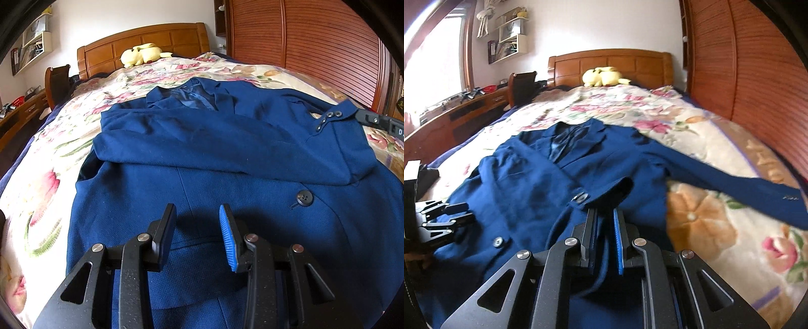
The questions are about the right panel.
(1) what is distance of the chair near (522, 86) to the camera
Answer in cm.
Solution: 109.1
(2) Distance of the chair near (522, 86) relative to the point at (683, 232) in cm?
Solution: 147.0
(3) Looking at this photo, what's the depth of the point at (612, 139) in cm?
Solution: 36.3
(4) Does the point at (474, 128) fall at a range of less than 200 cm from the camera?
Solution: Yep
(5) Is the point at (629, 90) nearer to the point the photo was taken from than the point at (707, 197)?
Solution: Nope
